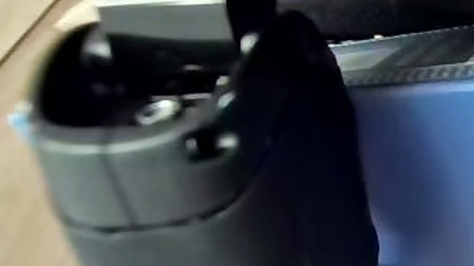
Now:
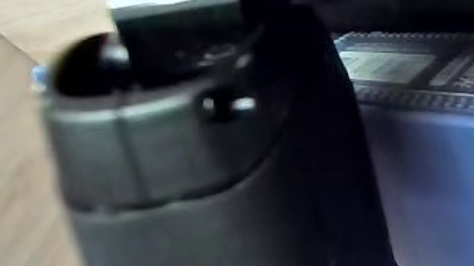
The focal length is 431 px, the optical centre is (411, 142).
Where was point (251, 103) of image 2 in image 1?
moved
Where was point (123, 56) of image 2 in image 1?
on the gripper
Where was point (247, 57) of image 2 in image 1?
on the gripper
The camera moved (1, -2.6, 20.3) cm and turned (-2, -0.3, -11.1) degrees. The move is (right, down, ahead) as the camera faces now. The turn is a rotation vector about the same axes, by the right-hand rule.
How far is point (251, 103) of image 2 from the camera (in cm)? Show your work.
Same point in image 1: it moved, so can't triangulate
Depth by eye ~ 5.0 cm
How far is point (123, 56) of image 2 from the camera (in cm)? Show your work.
Same point in image 1: it moves with the camera, so can't triangulate
Depth by eye ~ 5.5 cm
